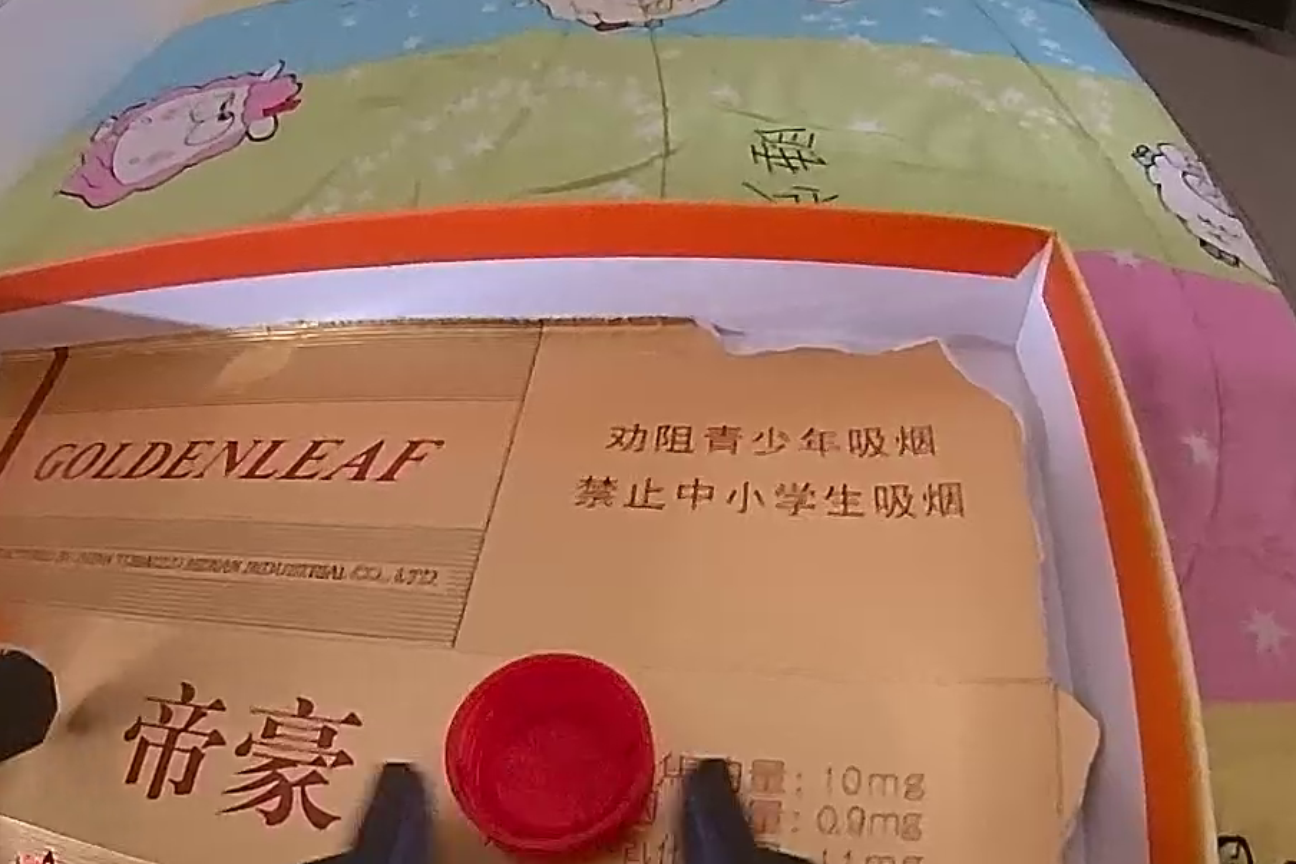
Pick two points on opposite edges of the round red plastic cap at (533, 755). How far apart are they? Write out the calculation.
True size ≈ 3.0 cm
Endpoints: (446, 755), (653, 755)
Apparent size = 653 − 446 = 207 px
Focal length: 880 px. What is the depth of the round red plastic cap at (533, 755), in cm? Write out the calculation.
Depth = focal length × true size / apparent size = 880 × 3.0 / 207 = 12.8 cm
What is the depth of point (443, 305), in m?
0.20
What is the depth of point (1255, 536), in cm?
14.3
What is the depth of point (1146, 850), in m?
0.10
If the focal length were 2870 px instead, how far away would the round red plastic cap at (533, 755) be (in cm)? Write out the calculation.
Depth = focal length × true size / apparent size = 2870 × 3.0 / 207 = 41.6 cm
